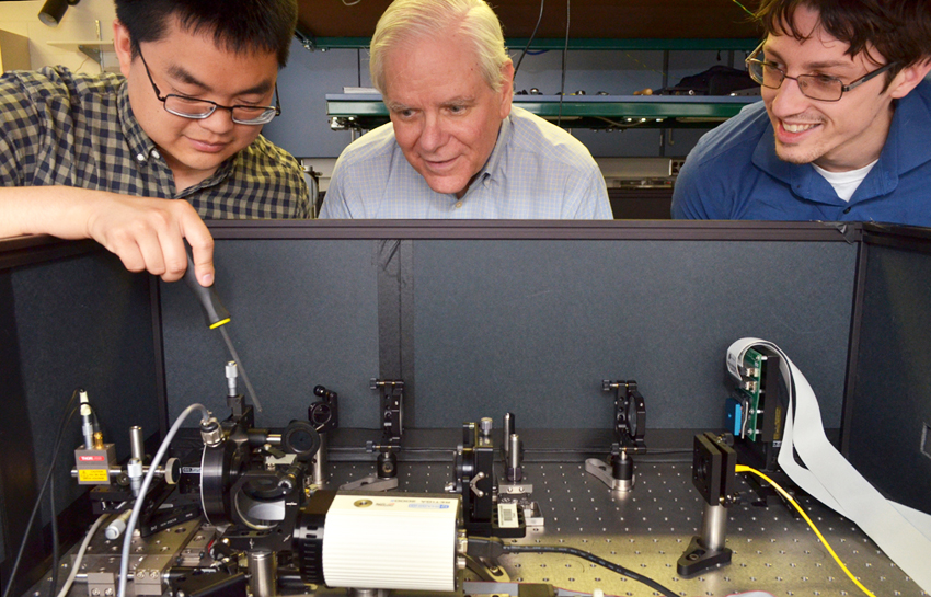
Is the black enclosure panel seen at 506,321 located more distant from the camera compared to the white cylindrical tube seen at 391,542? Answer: Yes.
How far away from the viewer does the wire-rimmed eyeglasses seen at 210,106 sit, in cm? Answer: 82.0 cm.
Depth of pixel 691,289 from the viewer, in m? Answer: 0.766 m.
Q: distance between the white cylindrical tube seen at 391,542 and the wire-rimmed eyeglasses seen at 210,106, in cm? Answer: 53.9 cm.
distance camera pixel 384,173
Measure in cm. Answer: 110.1 cm.
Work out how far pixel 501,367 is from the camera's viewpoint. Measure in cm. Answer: 77.8 cm.
